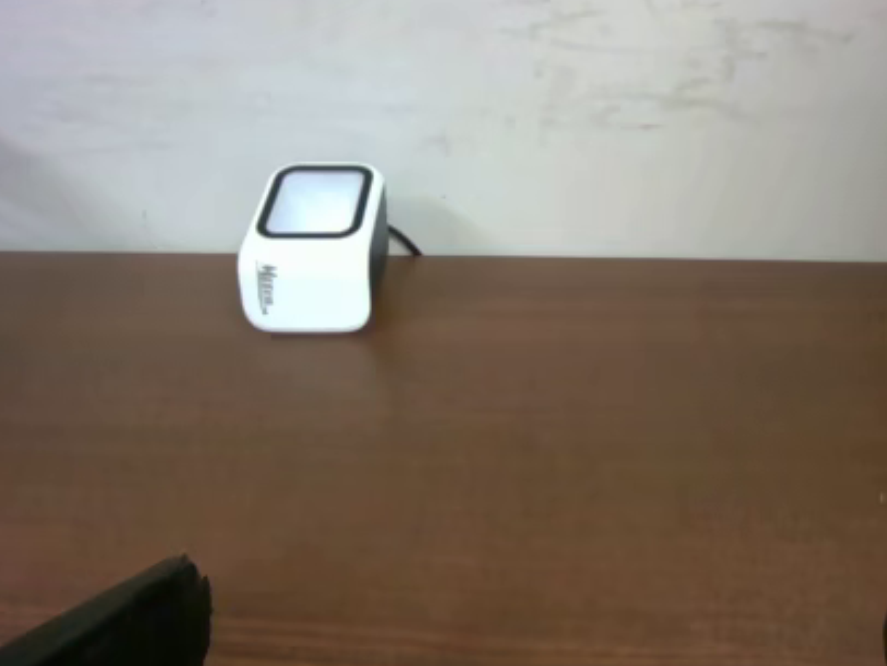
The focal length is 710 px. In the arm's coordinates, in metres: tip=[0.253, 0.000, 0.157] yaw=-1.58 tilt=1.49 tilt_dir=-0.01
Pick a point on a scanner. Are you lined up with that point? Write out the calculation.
Scanner: pixel (317, 247)
Spot straight below the gripper: below the image
Gap right in the image ≈ -0.156 m
Gap up in the image ≈ 0.382 m
Image right, in the arm's axes = (cos(yaw), sin(yaw)) = (cos(-1.58), sin(-1.58)) = (-0.009, -1.000)
Image up, in the arm's axes = (-sin(yaw), cos(yaw)) = (1.000, -0.009)
Move = gap right × image right + gap up × image up = -0.156 × (-0.009, -1.000) + 0.382 × (1.000, -0.009) = (0.383, 0.153) m
Goal = tip + move = (0.253, 0.000) + (0.383, 0.153) = (0.636, 0.153) m
Length of the move = √(0.383² + 0.153²) = 0.412 m
Lined up (within 0.02 m)? 0.412 ≥ 0.02, so no
